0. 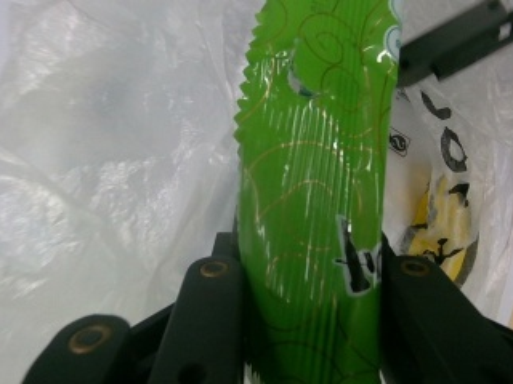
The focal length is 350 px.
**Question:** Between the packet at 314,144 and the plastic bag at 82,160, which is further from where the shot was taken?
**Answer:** plastic bag

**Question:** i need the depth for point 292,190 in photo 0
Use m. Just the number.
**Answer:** 0.076

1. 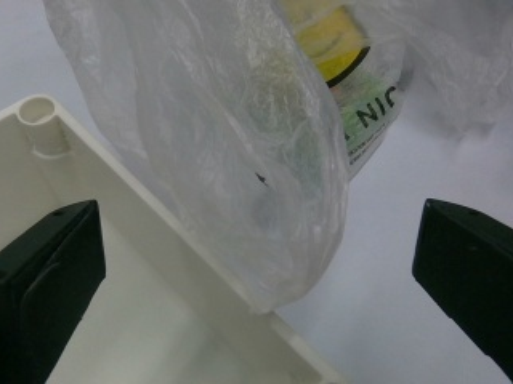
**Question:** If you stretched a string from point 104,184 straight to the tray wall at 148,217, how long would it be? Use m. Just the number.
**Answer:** 0.034

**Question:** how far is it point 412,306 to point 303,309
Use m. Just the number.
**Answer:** 0.072

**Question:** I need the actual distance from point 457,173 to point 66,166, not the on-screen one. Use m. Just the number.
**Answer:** 0.285

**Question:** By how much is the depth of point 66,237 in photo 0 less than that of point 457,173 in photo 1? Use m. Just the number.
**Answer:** 0.125

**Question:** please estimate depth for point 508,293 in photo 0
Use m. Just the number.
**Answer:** 0.234

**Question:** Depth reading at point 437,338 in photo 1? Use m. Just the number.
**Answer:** 0.223

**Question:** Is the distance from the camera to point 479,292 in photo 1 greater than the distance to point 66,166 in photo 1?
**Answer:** nope

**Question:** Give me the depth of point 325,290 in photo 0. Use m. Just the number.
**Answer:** 0.072

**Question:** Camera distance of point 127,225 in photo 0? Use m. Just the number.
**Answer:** 0.175

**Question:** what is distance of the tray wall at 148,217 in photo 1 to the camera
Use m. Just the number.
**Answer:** 0.148

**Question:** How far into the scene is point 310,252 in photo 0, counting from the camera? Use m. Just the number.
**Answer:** 0.074

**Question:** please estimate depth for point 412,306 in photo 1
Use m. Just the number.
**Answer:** 0.229

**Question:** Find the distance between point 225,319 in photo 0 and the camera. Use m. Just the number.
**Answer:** 0.061

